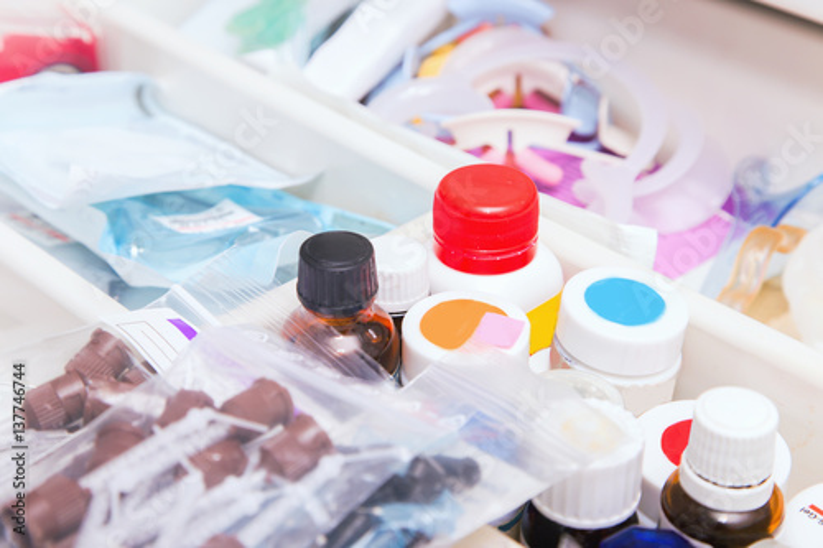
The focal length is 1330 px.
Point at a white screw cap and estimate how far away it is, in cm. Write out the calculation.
Pixel: (599, 481)
Endpoints: (568, 525), (639, 423)
Apparent size = √((639 − 568)² + (525 − 423)²) = 124 px
Physical size ≈ 3.2 cm
Distance = focal length × physical size ÷ apparent size = 1330 × 3.2 ÷ 124 = 34.3 cm
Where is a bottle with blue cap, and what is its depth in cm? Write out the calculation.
Pixel: (623, 333)
Endpoints: (573, 277), (674, 390)
Apparent size = √((674 − 573)² + (390 − 277)²) = 152 px
Physical size ≈ 4.6 cm
Distance = focal length × physical size ÷ apparent size = 1330 × 4.6 ÷ 152 = 40.2 cm
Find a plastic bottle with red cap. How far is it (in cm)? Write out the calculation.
Pixel: (496, 244)
Endpoints: (453, 171), (550, 343)
Apparent size = √((550 − 453)² + (343 − 171)²) = 197 px
Physical size ≈ 6.3 cm
Distance = focal length × physical size ÷ apparent size = 1330 × 6.3 ÷ 197 = 42.5 cm
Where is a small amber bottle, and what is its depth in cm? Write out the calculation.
Pixel: (726, 473)
Endpoints: (713, 545), (743, 389)
Apparent size = √((743 − 713)² + (545 − 389)²) = 159 px
Physical size ≈ 4.0 cm
Distance = focal length × physical size ÷ apparent size = 1330 × 4.0 ÷ 159 = 33.5 cm
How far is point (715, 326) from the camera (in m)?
0.420
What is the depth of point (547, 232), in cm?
46.4
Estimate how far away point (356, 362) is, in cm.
36.8
